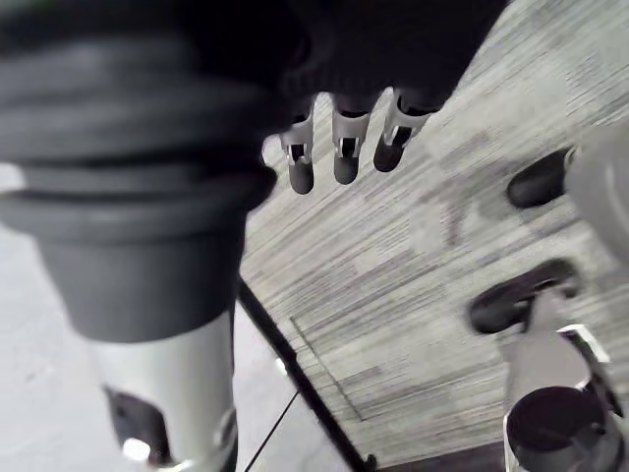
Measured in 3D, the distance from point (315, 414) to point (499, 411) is 0.417 m.
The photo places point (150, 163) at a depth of 0.062 m.
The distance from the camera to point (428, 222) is 0.585 m.
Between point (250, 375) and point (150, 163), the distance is 0.703 m.
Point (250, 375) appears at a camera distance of 0.683 m.
